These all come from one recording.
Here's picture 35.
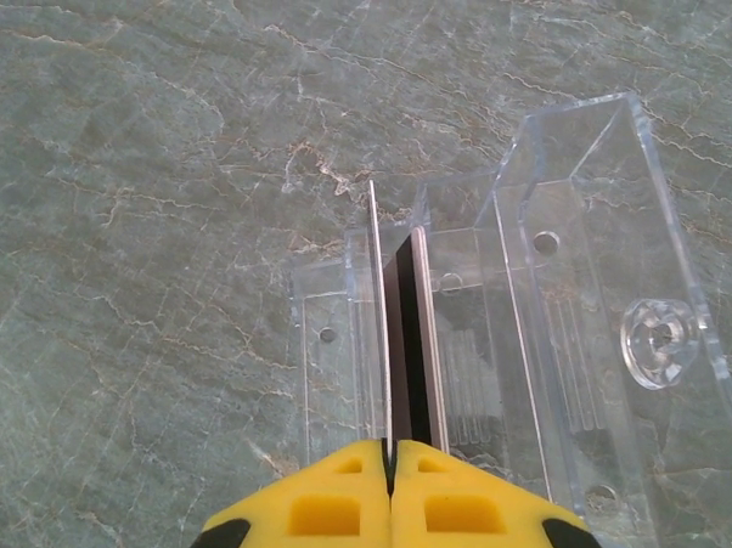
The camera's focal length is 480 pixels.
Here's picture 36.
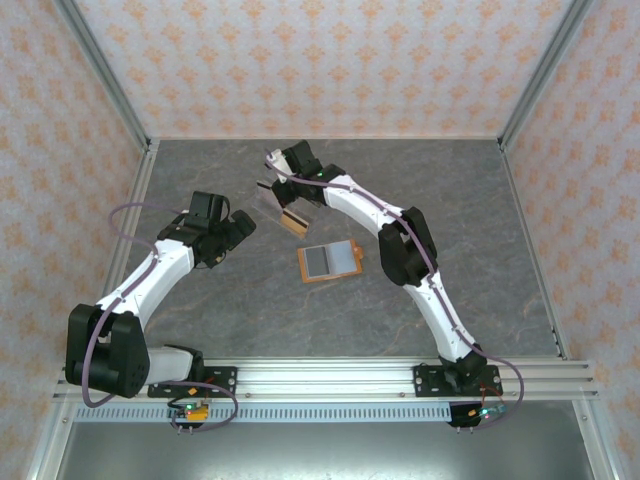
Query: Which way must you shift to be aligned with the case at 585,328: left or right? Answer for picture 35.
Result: right
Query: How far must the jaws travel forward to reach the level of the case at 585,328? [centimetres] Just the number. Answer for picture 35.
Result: 8.8
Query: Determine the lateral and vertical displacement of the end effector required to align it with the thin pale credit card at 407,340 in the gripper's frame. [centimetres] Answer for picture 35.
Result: 0.3 to the right; 1.0 up
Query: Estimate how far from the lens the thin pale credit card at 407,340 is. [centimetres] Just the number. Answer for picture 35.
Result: 11.7
